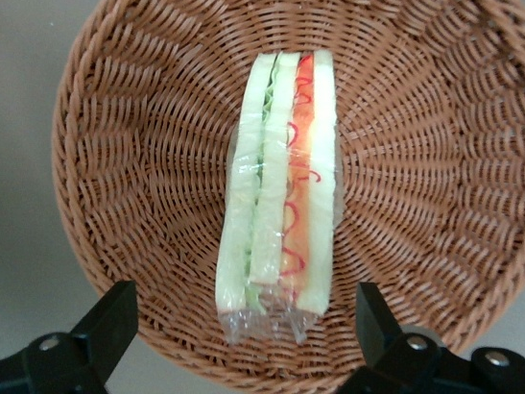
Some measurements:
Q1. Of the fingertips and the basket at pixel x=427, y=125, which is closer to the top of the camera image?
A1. The basket at pixel x=427, y=125

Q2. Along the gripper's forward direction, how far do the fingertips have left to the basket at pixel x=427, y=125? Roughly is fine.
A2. About 9 centimetres

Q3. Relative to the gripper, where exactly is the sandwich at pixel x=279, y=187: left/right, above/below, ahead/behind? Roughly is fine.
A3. 1 centimetre to the right, 4 centimetres up, 1 centimetre forward

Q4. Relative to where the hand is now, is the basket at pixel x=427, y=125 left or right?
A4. Right

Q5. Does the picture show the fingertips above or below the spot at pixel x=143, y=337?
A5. Above

